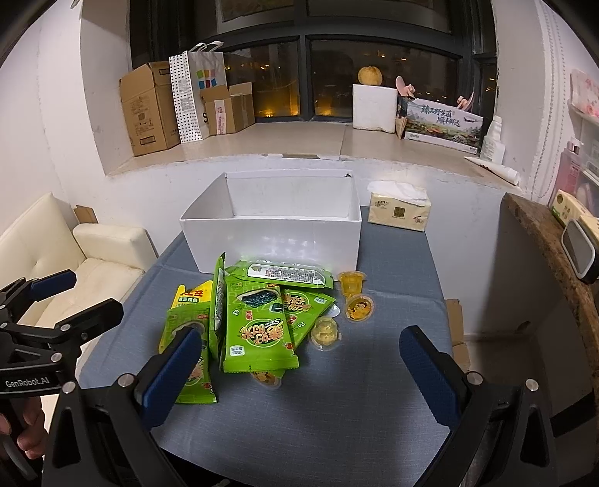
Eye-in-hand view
(1) Estimate how far from the lens the spot at column 362, row 77 is. Answer in metres.
Solution: 0.715 m
(2) How far does the camera sit from the spot at column 471, row 300? Answer in metres.
Solution: 0.698 m
(3) Give the 3D distance separating the spot at column 381, row 440 and the spot at column 352, row 144. Answer in metres.
Solution: 0.669 m
(4) Does the camera see the spot at column 325, row 321 from a shorter distance than the spot at column 118, row 308?
Solution: no
